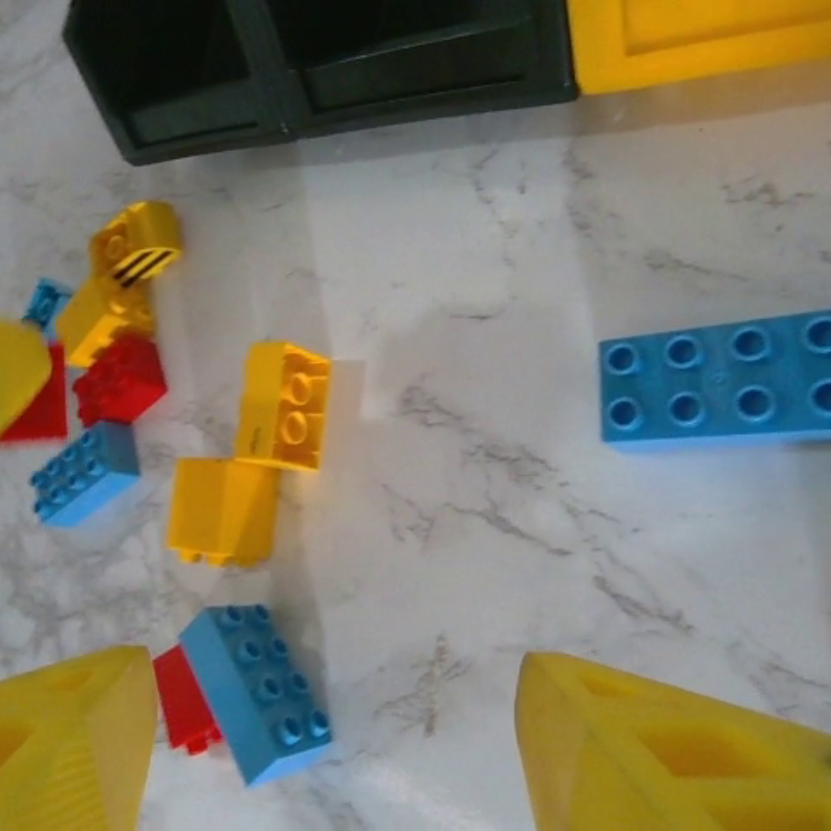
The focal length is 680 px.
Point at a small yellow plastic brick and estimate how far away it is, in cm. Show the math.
Location: (284, 399)
Edge pixels: (275, 467), (293, 345)
Size in pixels = sqrt((293 - 275)^2 + (467 - 345)^2) = 123 px
Actual size: about 4.9 cm
Distance = focal length * actual size / size in pixels = 680 * 4.9 / 123 = 27.1 cm
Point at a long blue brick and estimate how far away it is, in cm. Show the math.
Location: (96, 468)
Edge pixels: (37, 513), (132, 440)
Size in pixels = sqrt((132 - 37)^2 + (513 - 440)^2) = 120 px
Actual size: about 6.4 cm
Distance = focal length * actual size / size in pixels = 680 * 6.4 / 120 = 36.3 cm
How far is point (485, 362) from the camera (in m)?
0.247
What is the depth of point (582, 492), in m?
0.218
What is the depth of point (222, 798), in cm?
28.1
